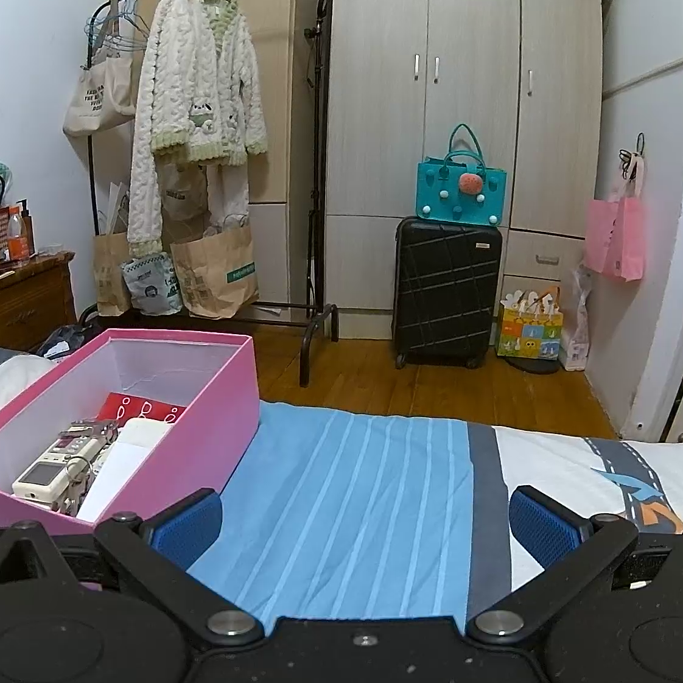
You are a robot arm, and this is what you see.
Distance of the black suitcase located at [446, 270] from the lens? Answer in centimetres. 148.7 centimetres
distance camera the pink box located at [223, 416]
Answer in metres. 0.405 metres
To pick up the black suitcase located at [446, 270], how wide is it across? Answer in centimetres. 35.4 centimetres
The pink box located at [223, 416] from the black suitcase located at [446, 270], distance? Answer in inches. 48.6 inches
